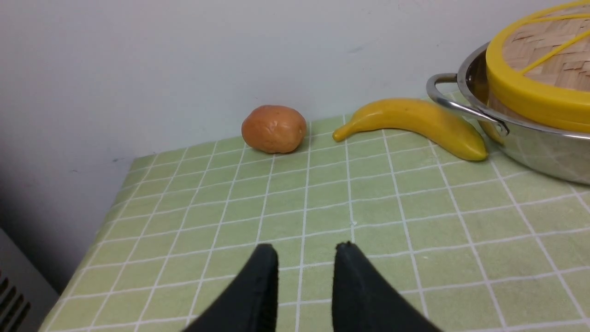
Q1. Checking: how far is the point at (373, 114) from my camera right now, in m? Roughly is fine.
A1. 0.48

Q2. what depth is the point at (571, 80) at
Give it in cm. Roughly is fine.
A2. 32

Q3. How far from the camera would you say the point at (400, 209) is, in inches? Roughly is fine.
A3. 15

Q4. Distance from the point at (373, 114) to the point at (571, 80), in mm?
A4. 200

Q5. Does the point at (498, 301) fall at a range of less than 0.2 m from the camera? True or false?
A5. False

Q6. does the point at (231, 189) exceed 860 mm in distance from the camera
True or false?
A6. False

